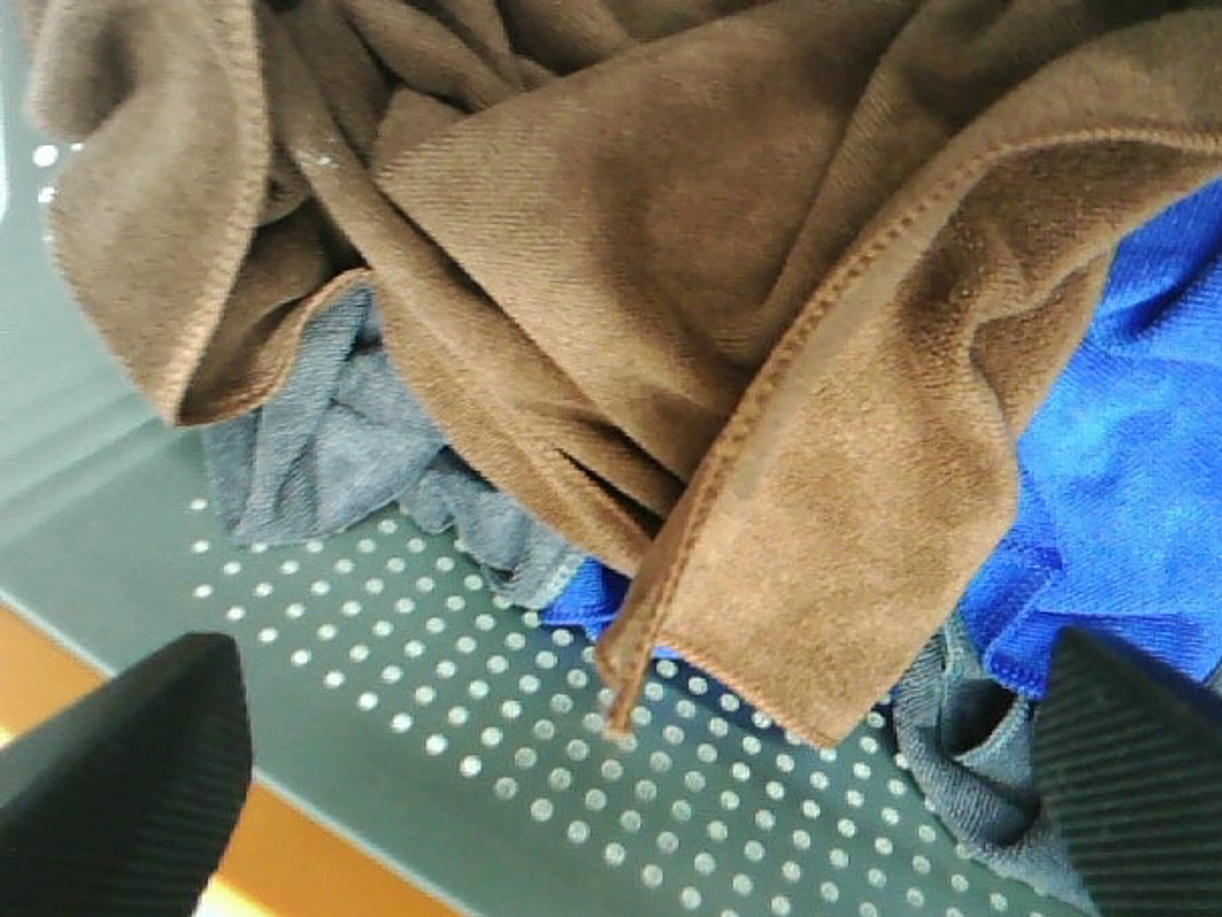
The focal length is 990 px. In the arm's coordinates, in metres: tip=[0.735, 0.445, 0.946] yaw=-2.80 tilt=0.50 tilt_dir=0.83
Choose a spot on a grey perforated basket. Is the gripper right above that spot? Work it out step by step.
Grey perforated basket: at (404, 667)
Spot straight below the gripper: (775, 484)
Offset right in the image ≈ -0.095 m
Offset up in the image ≈ -0.101 m
Image right, in the arm's axes = (cos(yaw), sin(yaw)) = (cos(-2.80), sin(-2.80)) = (-0.942, -0.335)
Image up, in the arm's axes = (-sin(yaw), cos(yaw)) = (0.335, -0.942)
Move = offset right × image right + offset up × image up = -0.095 × (-0.942, -0.335) + (-0.101) × (0.335, -0.942) = (0.056, 0.127) m
New position = tip + move = (0.735, 0.445) + (0.056, 0.127) = (0.791, 0.572) m
Length of the move = √(0.056² + 0.127²) = 0.139 m
Lined up (within 0.02 m)? 0.139 ≥ 0.02, so no
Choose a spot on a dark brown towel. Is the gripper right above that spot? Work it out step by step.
Dark brown towel: at (667, 263)
Spot straight below the gripper: (775, 484)
Offset right in the image ≈ -0.038 m
Offset up in the image ≈ 0.013 m
Image right, in the arm's axes = (cos(yaw), sin(yaw)) = (cos(-2.80), sin(-2.80)) = (-0.942, -0.335)
Image up, in the arm's axes = (-sin(yaw), cos(yaw)) = (0.335, -0.942)
Move = offset right × image right + offset up × image up = -0.038 × (-0.942, -0.335) + 0.013 × (0.335, -0.942) = (0.040, 0.000) m
New position = tip + move = (0.735, 0.445) + (0.040, 0.000) = (0.775, 0.445) m
Length of the move = √(0.040² + 0.000²) = 0.040 m
Lined up (within 0.02 m)? 0.040 ≥ 0.02, so no
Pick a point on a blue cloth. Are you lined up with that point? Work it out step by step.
Blue cloth: at (1172, 445)
Spot straight below the gripper: (775, 484)
Offset right in the image ≈ 0.063 m
Offset up in the image ≈ -0.021 m (measured in the arm's xy plane; from this camera angle, the point appears above the landing spot)
Image right, in the arm's axes = (cos(yaw), sin(yaw)) = (cos(-2.80), sin(-2.80)) = (-0.942, -0.335)
Image up, in the arm's axes = (-sin(yaw), cos(yaw)) = (0.335, -0.942)
Move = offset right × image right + offset up × image up = 0.063 × (-0.942, -0.335) + (-0.021) × (0.335, -0.942) = (-0.066, -0.001) m
New position = tip + move = (0.735, 0.445) + (-0.066, -0.001) = (0.669, 0.444) m
Length of the move = √((-0.066)² + (-0.001)²) = 0.066 m
Lined up (within 0.02 m)? 0.066 ≥ 0.02, so no
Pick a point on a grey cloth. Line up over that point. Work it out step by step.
Grey cloth: at (344, 455)
Spot straight below the gripper: (775, 484)
Offset right in the image ≈ -0.133 m
Offset up in the image ≈ -0.064 m (measured in the arm's xy plane; from this camera angle, the point appears above the landing spot)
Image right, in the arm's axes = (cos(yaw), sin(yaw)) = (cos(-2.80), sin(-2.80)) = (-0.942, -0.335)
Image up, in the arm's axes = (-sin(yaw), cos(yaw)) = (0.335, -0.942)
Move = offset right × image right + offset up × image up = -0.133 × (-0.942, -0.335) + (-0.064) × (0.335, -0.942) = (0.104, 0.105) m
New position = tip + move = (0.735, 0.445) + (0.104, 0.105) = (0.839, 0.550) m
Length of the move = √(0.104² + 0.105²) = 0.148 m
Lined up already (within 0.02 m)? 0.148 ≥ 0.02, so no
